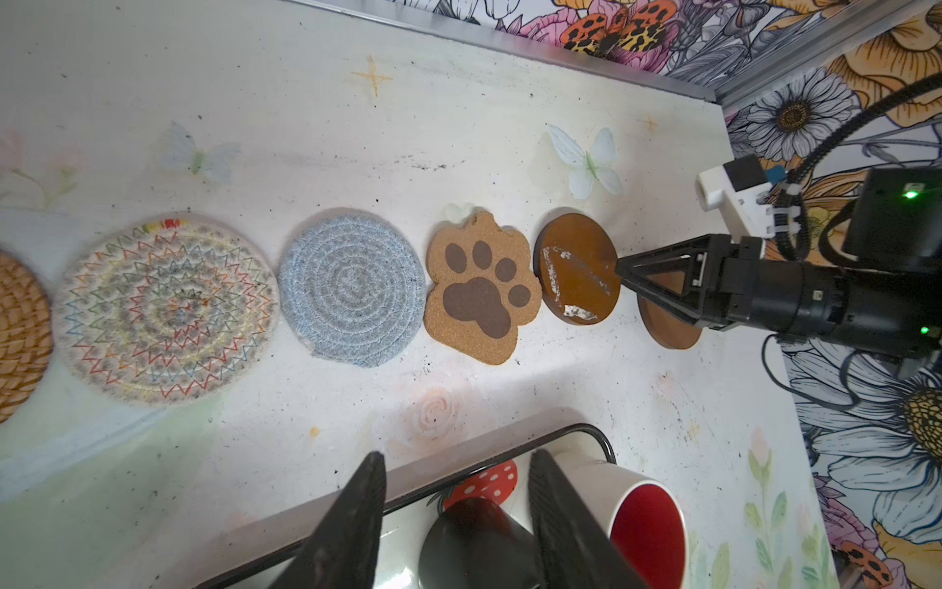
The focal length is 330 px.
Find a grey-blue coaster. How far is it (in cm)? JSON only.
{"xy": [351, 277], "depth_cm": 24.4}
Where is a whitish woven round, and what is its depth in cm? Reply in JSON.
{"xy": [165, 309], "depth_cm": 19.6}
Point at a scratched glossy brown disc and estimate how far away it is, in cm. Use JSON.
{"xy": [574, 252], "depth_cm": 33.6}
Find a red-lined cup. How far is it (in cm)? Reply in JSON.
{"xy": [649, 506], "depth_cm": 25.0}
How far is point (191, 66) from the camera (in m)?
0.23
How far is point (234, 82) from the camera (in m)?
0.24
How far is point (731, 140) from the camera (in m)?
0.60
